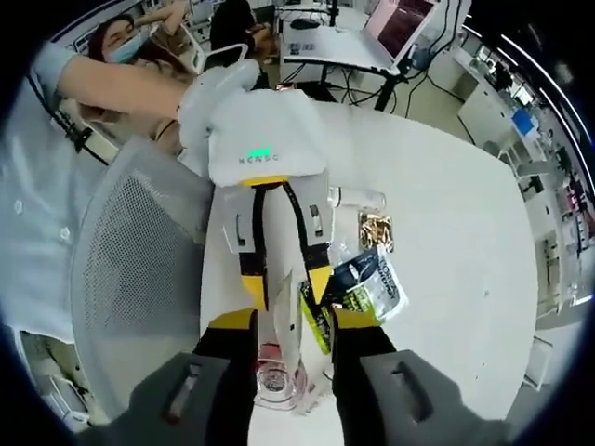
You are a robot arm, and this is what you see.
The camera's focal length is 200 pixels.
What is the direct line distance between the green packet at (367, 283) and the round white table at (447, 233)? A rough figure will do.
Answer:
Around 0.22 m.
Which is further off, the green packet at (367, 283) or the point at (298, 111)?
Answer:
The green packet at (367, 283).
which is nearer, the point at (261, 191) or the point at (350, 214)
Answer:
The point at (261, 191).
Can you tell how far the round white table at (447, 233) is from the camera? A rough figure will do.
Answer:
Around 0.31 m.
Verify: the point at (354, 272) has smaller depth from the camera than the point at (152, 142).
Answer:
No.
If you measured straight from the point at (152, 142) to the point at (350, 214) with a ruler, what would you get? A rough figure will do.
Answer:
Around 0.32 m.
Quick one: depth of the point at (323, 231)? A rough figure will do.
Answer:
Around 0.16 m.
what depth is the point at (359, 181) at
A rough figure will do.
Answer:
Around 0.34 m.
